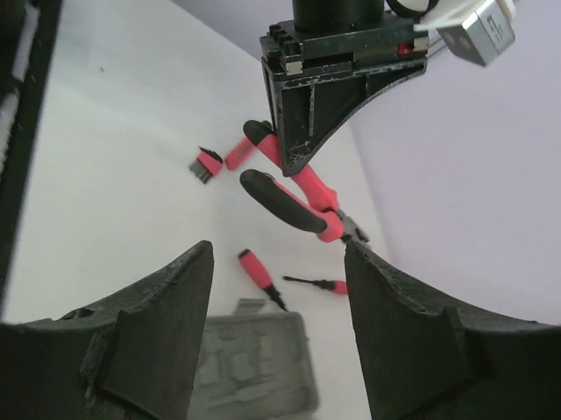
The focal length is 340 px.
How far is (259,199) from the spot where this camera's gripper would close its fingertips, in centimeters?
7.1

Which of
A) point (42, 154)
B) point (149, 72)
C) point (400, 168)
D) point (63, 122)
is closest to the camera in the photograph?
point (42, 154)

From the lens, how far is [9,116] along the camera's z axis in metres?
0.318

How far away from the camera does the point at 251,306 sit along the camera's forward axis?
39.5 centimetres

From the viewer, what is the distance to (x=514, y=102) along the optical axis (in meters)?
0.681

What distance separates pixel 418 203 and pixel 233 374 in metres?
0.588

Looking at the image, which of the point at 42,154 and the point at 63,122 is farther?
the point at 63,122

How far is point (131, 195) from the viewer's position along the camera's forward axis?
380mm

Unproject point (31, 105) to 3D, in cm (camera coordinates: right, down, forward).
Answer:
(-25.5, -10.5, 34.2)

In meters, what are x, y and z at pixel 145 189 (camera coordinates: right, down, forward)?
(-0.160, -0.023, 0.396)

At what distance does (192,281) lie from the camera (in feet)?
0.363

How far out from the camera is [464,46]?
225mm

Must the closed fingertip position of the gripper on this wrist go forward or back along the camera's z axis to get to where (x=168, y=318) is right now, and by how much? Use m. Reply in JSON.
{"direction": "back", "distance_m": 0.061}

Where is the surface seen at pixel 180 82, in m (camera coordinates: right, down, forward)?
(-0.156, -0.193, 0.516)

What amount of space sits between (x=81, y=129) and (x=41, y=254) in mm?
146

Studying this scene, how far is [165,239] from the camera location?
1.274ft

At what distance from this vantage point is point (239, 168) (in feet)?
1.757

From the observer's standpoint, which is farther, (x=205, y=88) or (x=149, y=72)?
(x=205, y=88)

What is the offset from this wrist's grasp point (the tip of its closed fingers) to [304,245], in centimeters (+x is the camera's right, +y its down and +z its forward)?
(3.7, 4.3, 42.4)

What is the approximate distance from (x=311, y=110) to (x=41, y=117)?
28.9 centimetres

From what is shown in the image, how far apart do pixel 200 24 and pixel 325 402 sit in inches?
25.97

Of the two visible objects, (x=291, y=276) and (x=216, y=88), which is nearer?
(x=291, y=276)

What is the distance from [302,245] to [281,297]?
0.376 feet

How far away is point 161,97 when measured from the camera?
47.5 centimetres

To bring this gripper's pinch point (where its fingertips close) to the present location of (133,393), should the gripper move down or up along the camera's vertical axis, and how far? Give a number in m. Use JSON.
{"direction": "down", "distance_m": 0.021}

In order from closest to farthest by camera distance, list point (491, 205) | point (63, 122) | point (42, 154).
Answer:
point (42, 154) < point (63, 122) < point (491, 205)

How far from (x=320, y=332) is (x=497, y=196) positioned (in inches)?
17.79
